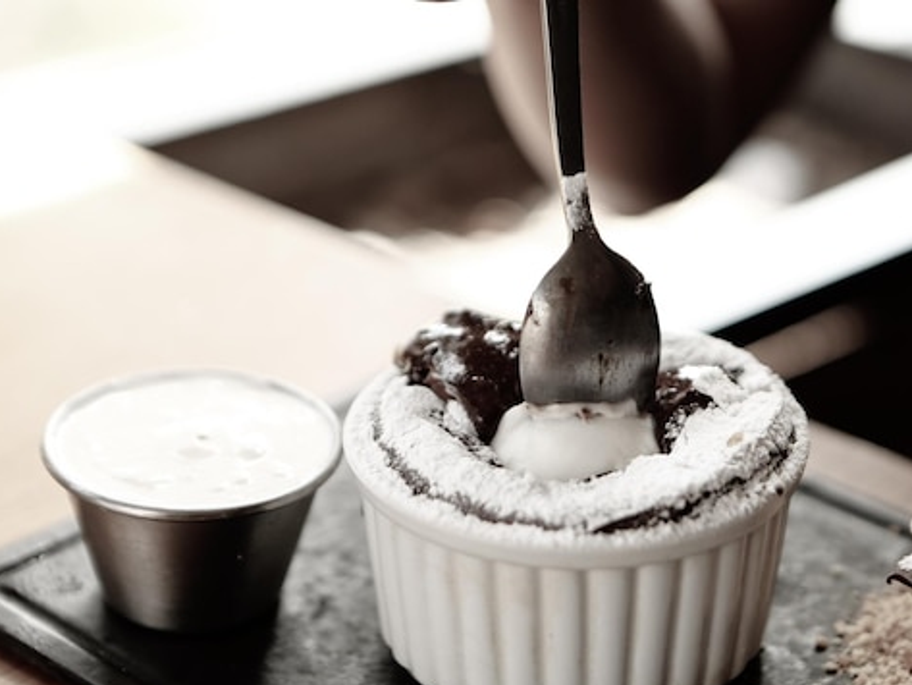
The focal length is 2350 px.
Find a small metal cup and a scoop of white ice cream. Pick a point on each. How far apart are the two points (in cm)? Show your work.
Small metal cup: pixel (189, 537), depth: about 48.0 cm
Scoop of white ice cream: pixel (573, 438), depth: about 46.4 cm
Difference across the image: about 8.1 cm
Depth difference = 48.0 - 46.4 = 1.6 cm
Straight-line distance = sqrt(difference across the image^2 + depth difference^2) = sqrt(8.1^2 + 1.6^2) = 8.3 cm
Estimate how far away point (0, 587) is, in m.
0.50
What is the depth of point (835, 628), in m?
0.51
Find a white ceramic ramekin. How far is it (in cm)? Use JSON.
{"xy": [569, 591], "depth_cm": 45.3}
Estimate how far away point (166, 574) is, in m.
0.48
